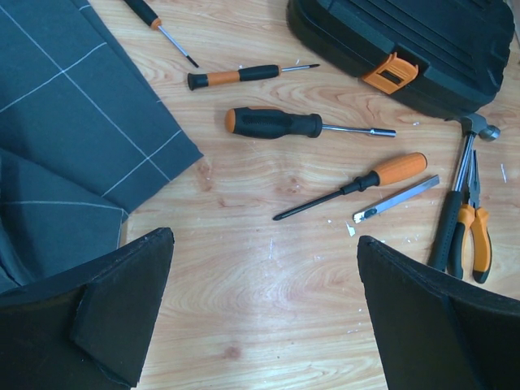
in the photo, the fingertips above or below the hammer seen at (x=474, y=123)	below
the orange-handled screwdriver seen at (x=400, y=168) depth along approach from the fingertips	16.6 centimeters
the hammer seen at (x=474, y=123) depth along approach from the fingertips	24.7 centimeters
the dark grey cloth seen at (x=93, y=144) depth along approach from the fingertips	11.9 centimeters
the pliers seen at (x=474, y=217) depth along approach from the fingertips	14.9 centimeters
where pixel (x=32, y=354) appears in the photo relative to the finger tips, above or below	below
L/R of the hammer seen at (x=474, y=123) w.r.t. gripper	right
